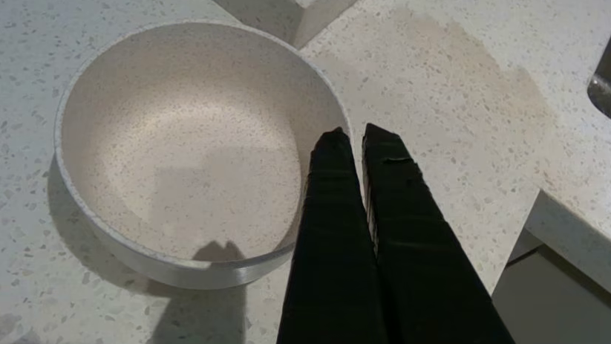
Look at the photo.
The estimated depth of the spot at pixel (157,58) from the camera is 0.230 m.
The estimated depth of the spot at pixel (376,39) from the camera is 0.354 m.
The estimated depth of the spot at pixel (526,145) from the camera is 0.340 m.
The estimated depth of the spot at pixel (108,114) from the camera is 0.227 m.
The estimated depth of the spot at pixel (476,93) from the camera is 0.355 m.
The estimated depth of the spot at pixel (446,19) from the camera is 0.388 m.
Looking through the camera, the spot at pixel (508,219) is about 0.303 m away.
